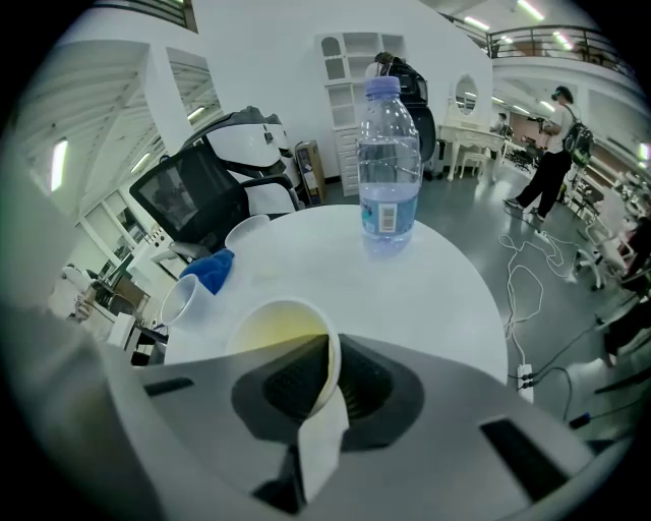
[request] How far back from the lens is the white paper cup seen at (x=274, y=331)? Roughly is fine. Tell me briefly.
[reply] The camera sees the white paper cup seen at (x=274, y=331) at a depth of 12 centimeters.
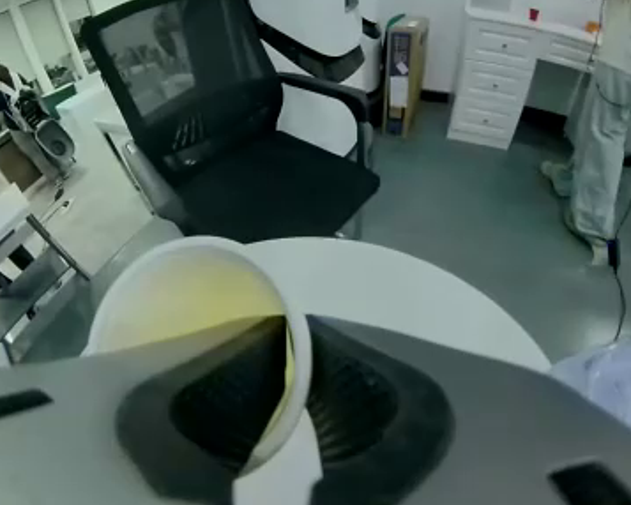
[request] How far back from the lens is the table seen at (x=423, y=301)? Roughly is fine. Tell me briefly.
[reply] The camera sees the table seen at (x=423, y=301) at a depth of 26 centimeters.
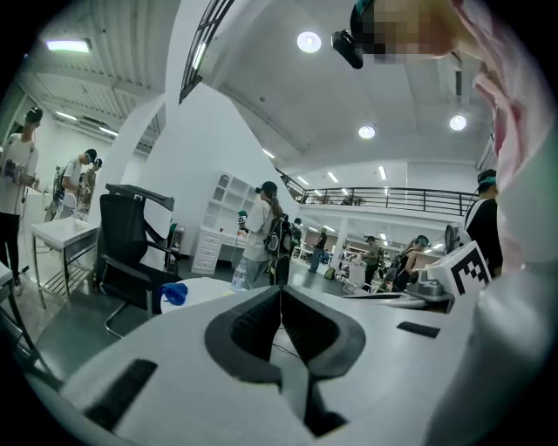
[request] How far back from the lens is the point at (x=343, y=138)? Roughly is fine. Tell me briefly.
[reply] The camera sees the point at (x=343, y=138) at a depth of 492 centimeters.
